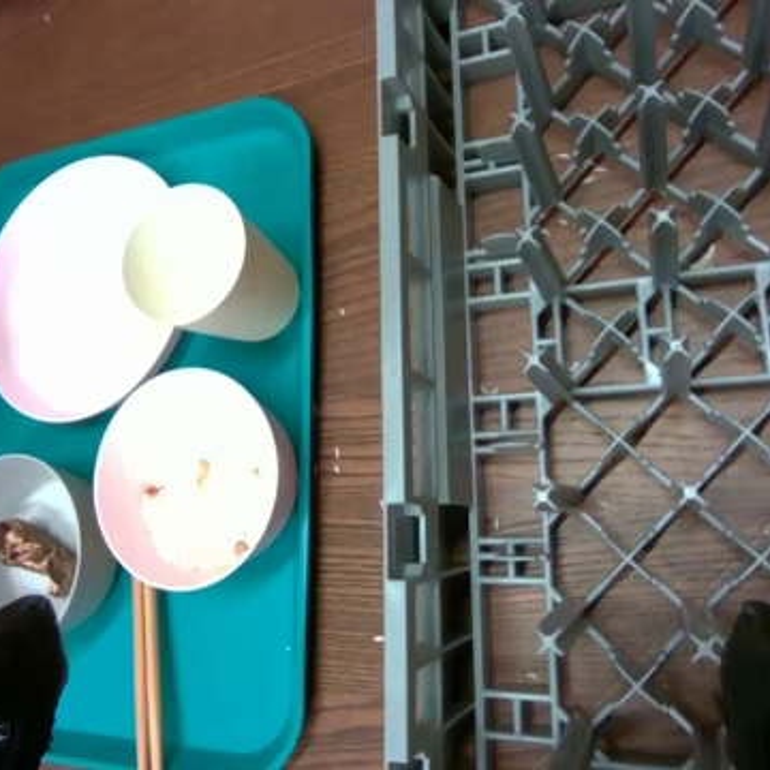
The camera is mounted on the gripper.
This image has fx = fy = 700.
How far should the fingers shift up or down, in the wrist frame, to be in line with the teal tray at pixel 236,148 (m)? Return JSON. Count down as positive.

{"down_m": -0.021}

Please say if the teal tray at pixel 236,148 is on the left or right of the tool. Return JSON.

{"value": "left"}

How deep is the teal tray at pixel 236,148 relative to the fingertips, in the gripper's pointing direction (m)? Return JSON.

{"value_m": 0.414}

